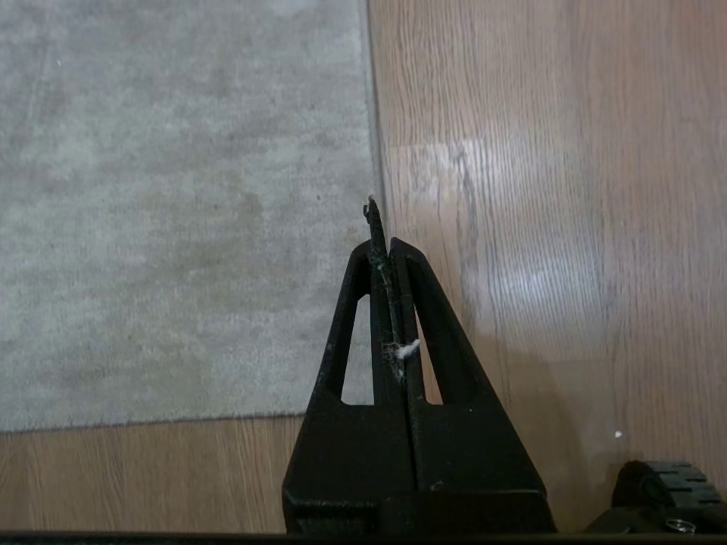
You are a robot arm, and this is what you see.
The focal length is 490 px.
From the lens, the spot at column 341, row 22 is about 64.7 centimetres away.
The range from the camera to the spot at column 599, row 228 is 63.1 centimetres.
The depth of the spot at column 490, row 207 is 63.4 centimetres.
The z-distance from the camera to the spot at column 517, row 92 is 64.6 centimetres.
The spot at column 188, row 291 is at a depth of 62.1 centimetres.
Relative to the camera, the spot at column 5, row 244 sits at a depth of 62.7 centimetres.
